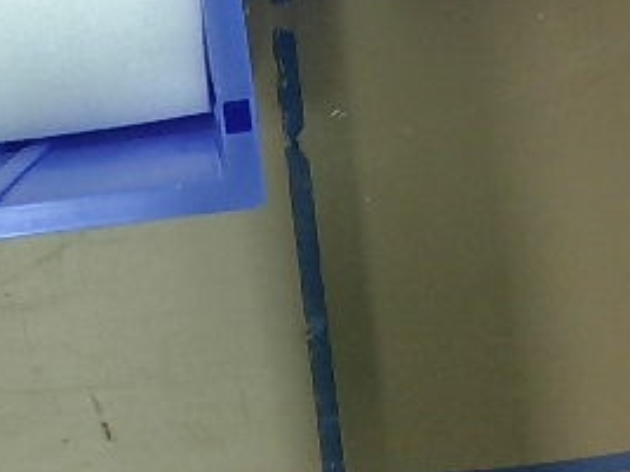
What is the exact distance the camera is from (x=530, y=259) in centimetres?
50.1

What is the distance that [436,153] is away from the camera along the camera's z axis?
1.595 ft

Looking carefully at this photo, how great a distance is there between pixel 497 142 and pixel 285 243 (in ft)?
0.334

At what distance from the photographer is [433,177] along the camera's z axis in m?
0.489

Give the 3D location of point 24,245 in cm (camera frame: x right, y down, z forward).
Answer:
(-13.0, 0.5, 47.9)

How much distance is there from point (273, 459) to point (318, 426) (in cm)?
2.6

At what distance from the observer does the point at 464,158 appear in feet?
1.601

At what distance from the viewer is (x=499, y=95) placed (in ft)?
1.584

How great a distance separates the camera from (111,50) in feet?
1.412

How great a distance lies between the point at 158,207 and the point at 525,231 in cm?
21.1

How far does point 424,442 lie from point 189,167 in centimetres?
21.2

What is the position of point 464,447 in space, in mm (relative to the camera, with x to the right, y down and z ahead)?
(67, 97, 518)

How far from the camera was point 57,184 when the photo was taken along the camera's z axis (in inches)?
14.37

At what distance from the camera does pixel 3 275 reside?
481mm

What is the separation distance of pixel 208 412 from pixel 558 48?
224 millimetres

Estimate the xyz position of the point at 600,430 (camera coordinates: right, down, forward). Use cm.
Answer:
(12.8, 8.8, 52.2)

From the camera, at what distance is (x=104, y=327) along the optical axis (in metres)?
0.491

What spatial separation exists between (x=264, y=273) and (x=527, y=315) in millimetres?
119
